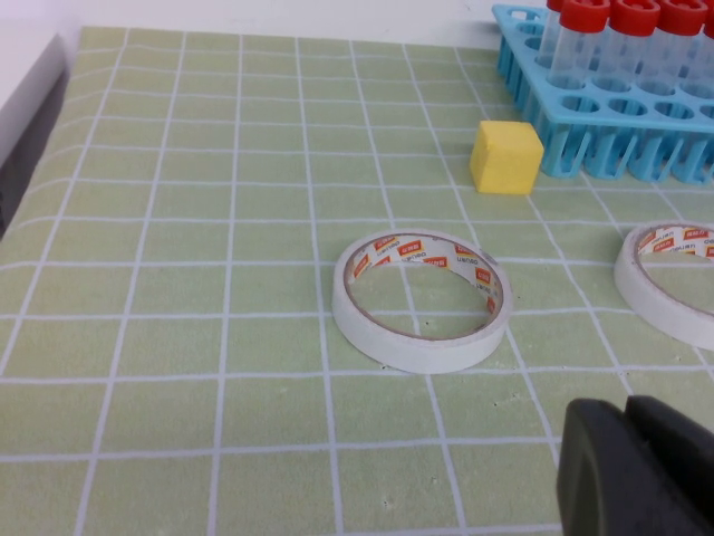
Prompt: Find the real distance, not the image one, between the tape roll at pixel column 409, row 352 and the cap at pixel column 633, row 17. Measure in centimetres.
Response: Somewhere around 29.4 cm.

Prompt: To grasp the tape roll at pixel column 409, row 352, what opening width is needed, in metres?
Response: That'd be about 0.096 m.

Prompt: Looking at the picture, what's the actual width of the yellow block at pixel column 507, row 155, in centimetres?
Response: It measures about 5.0 cm.

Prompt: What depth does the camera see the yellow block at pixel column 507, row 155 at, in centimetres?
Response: Roughly 47.8 cm from the viewpoint.

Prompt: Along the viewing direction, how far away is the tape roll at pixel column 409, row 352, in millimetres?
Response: Roughly 345 mm.

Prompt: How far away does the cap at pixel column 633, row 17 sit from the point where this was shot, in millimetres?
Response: It's roughly 465 mm from the lens.

